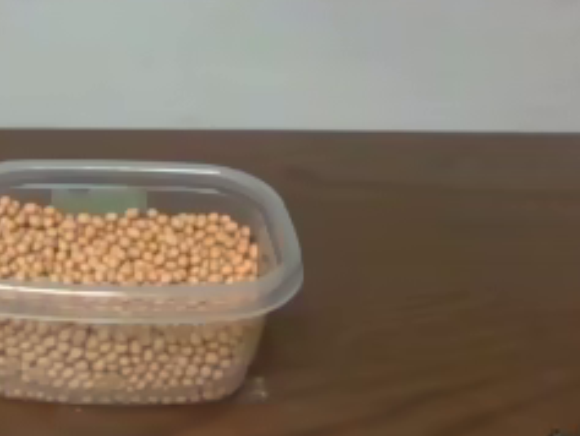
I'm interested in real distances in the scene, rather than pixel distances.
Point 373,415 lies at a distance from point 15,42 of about 14.3 in.
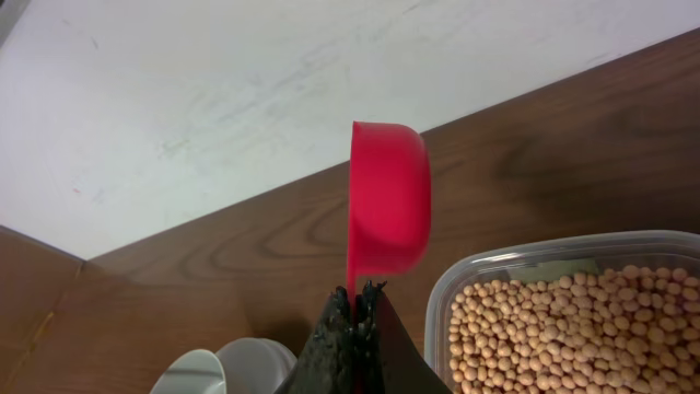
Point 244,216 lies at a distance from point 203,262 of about 3.8 in.
